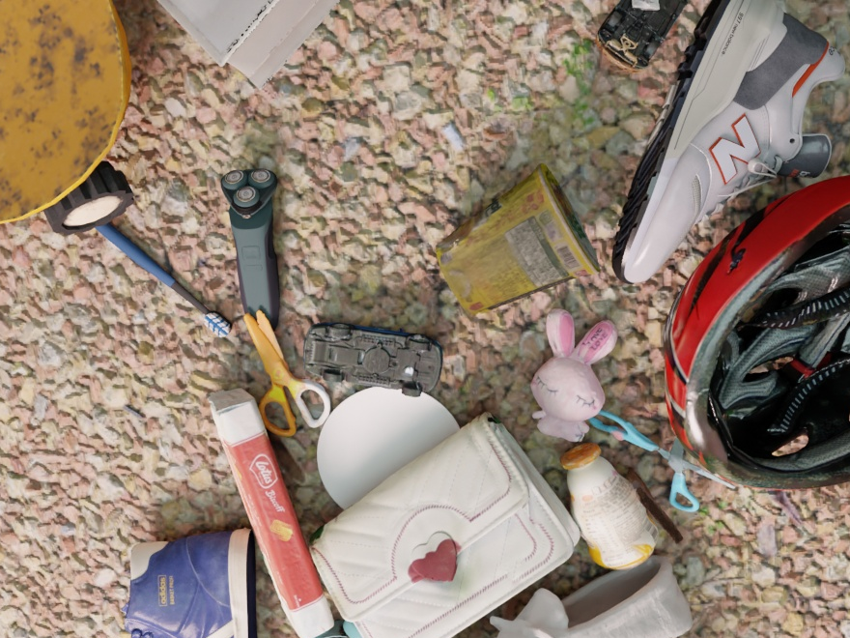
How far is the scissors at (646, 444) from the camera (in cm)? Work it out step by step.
Edge pixels: (588, 420), (699, 509)
Physical size across the view ≈ 12.2 cm
Size in pixels = √((699 − 588)² + (509 − 420)²) = 142 px
Focal length ≈ 890 px
Depth = focal length × physical size ÷ size in pixels = 890 × 12.2 ÷ 142 = 76.5 cm
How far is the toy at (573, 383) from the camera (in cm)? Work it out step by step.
Edge pixels: (602, 320), (573, 442)
Physical size across the view ≈ 10.6 cm
Size in pixels = √((602 − 573)² + (442 − 320)²) = 125 px
Depth = focal length × physical size ÷ size in pixels = 890 × 10.6 ÷ 125 = 75.5 cm
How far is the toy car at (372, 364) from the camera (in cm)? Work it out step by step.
Edge pixels: (303, 347), (442, 369)
Physical size across the view ≈ 12.1 cm
Size in pixels = √((442 − 303)² + (369 − 347)²) = 141 px
Depth = focal length × physical size ÷ size in pixels = 890 × 12.1 ÷ 141 = 76.4 cm
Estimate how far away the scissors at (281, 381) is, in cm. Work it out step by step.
Edge pixels: (256, 310), (295, 433)
Physical size across the view ≈ 11.3 cm
Size in pixels = √((295 − 256)² + (433 − 310)²) = 129 px
Depth = focal length × physical size ÷ size in pixels = 890 × 11.3 ÷ 129 = 78.0 cm
